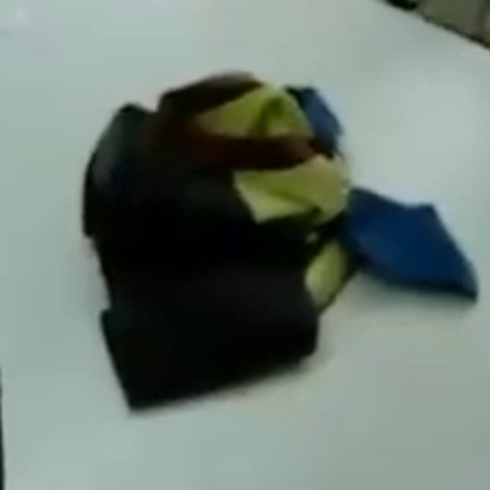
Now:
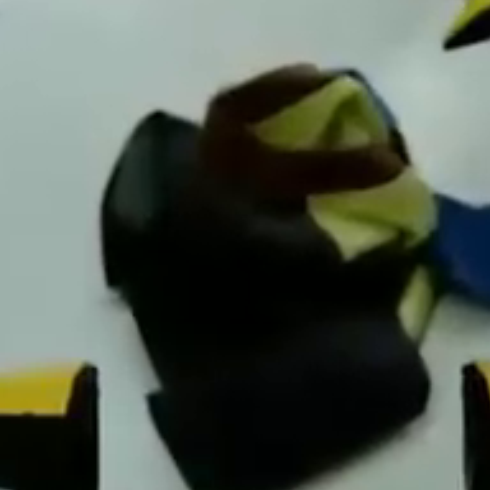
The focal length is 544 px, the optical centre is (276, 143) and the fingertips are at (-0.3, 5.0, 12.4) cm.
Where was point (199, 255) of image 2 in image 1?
[144, 207]
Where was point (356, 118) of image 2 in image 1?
[279, 115]
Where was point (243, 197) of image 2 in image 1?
[181, 167]
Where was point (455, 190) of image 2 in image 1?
[392, 191]
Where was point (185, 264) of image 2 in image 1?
[134, 215]
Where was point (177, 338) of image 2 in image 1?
[127, 273]
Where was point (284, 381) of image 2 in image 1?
[201, 310]
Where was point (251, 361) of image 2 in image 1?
[178, 292]
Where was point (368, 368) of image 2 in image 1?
[269, 309]
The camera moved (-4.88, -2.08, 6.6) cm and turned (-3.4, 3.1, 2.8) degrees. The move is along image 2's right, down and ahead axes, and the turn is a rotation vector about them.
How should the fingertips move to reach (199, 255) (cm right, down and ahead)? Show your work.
In image 1: (144, 207)
Lens distortion: small
Corrected for the turn = (144, 207) rotated by (3.4, -3.1, -2.8) degrees = (116, 182)
Parallax in x = 116 - 199 = -83 px
Pixels from centre = 116 - 276 = -160 px
Depth = (focal length * move right - pixels from centre * move ahead) / parallax = (544 * (-4.88) - (-160) * 6.6) / (-83) = (-2654.72 - (-1056)) / (-83) = -1598.72 / (-83) = 19.3 cm
Right of the camera = (x - centre x) * depth / focal length = (199 - 276) * 19.3 / 544 = -2.7 cm
Down from the camera = (y - centre y) * depth / focal length = (255 - 143) * 19.3 / 544 = 4.0 cm
Offset = (right, down, depth) - fingertips = (-2.7, 4.0, 19.3) - (-0.3, 5.0, 12.4) = (-2.4, -1.0, 6.9) cm
Would the fingertips close on that exact spot? no
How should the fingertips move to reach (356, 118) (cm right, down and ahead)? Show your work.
In image 1: (279, 115)
Lens distortion: small
Corrected for the turn = (279, 115) rotated by (3.4, -3.1, -2.8) degrees = (247, 83)
Parallax in x = 247 - 356 = -109 px
Pixels from centre = 247 - 276 = -29 px
Depth = (focal length * move right - pixels from centre * move ahead) / parallax = (544 * (-4.88) - (-29) * 6.6) / (-109) = (-2654.72 - (-191.4)) / (-109) = -2463.32 / (-109) = 22.6 cm
Right of the camera = (x - centre x) * depth / focal length = (356 - 276) * 22.6 / 544 = 3.3 cm
Down from the camera = (y - centre y) * depth / focal length = (118 - 143) * 22.6 / 544 = -1.0 cm
Offset = (right, down, depth) - fingertips = (3.3, -1.0, 22.6) - (-0.3, 5.0, 12.4) = (3.6, -6.0, 10.2) cm
Would the fingertips close on that exact spot? no
